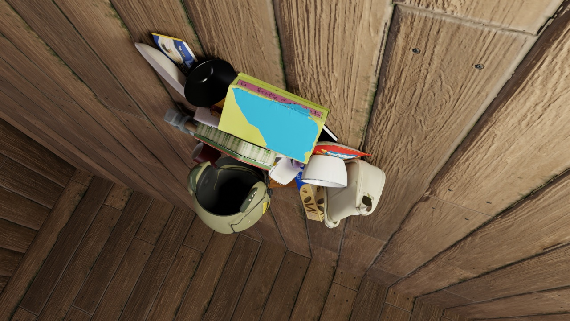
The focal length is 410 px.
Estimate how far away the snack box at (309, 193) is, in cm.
123.3
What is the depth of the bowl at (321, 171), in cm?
101.2
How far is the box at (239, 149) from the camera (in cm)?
99.3
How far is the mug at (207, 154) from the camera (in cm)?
149.2
